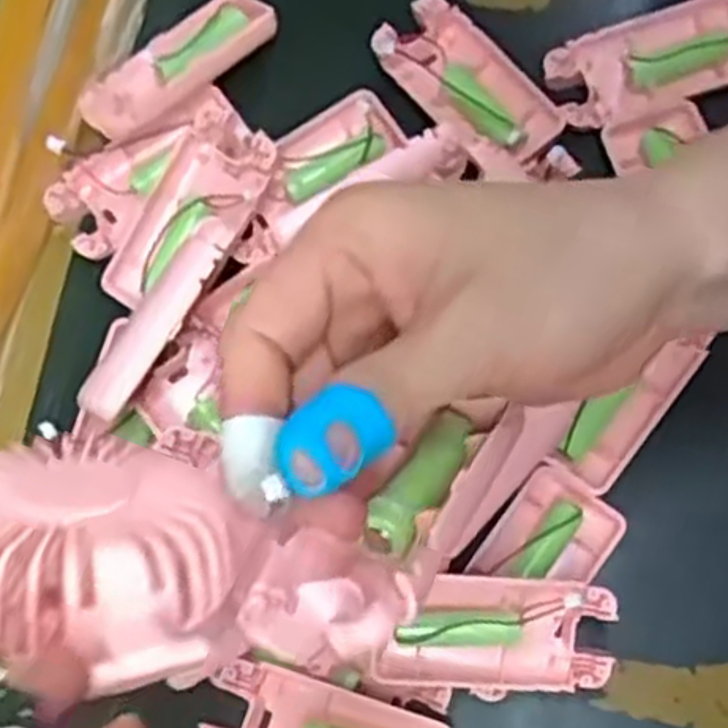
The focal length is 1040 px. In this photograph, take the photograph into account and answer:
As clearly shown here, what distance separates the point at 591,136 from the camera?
476 millimetres

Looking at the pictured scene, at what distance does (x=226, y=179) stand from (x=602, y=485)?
0.214 m

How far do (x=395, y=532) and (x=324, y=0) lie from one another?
36.8cm

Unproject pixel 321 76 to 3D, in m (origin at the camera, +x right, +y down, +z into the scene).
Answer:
(-0.020, -0.146, 0.561)

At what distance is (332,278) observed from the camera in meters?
0.253

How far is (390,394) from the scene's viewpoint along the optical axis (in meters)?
0.245

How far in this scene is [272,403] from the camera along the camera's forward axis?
0.815 feet

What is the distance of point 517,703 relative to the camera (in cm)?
41.3

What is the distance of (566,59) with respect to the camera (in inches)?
19.19

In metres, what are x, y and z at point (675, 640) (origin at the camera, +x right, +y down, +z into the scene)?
(0.129, 0.115, 0.413)

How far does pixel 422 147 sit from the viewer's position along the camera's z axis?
453mm

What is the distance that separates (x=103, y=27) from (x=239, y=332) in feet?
1.089

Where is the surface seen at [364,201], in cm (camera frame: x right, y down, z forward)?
(0.1, -3.8, 25.2)

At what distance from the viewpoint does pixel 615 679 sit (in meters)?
0.410

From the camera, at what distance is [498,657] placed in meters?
0.402

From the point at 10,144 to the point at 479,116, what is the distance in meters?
0.210

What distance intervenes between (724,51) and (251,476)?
34.8 centimetres

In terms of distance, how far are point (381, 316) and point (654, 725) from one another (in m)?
0.243
